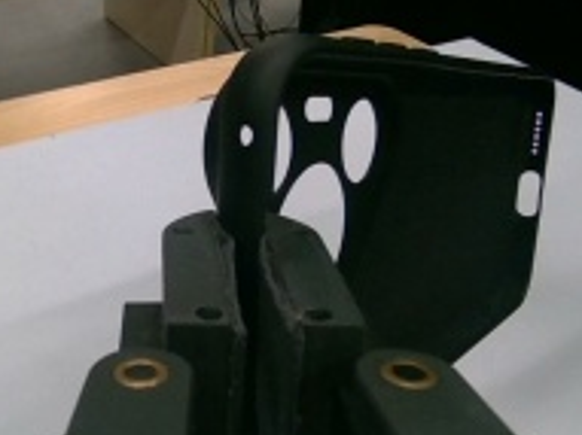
Operator: Of the point at (x=492, y=369) and the point at (x=214, y=302), which one is farther from the camera? Use a full sentence.
Robot: Given the point at (x=214, y=302) and the point at (x=492, y=369), the farther one from the lens is the point at (x=492, y=369).
Operator: Of the case at (x=418, y=217) and the point at (x=10, y=290), which one is farther from the camera? Use a full sentence.
Robot: Given the point at (x=10, y=290) and the case at (x=418, y=217), the farther one from the lens is the point at (x=10, y=290).
Operator: Of the point at (x=28, y=247) and the point at (x=120, y=38), which one is farther from the camera? Use a full sentence.
Robot: Given the point at (x=120, y=38) and the point at (x=28, y=247), the farther one from the lens is the point at (x=120, y=38).
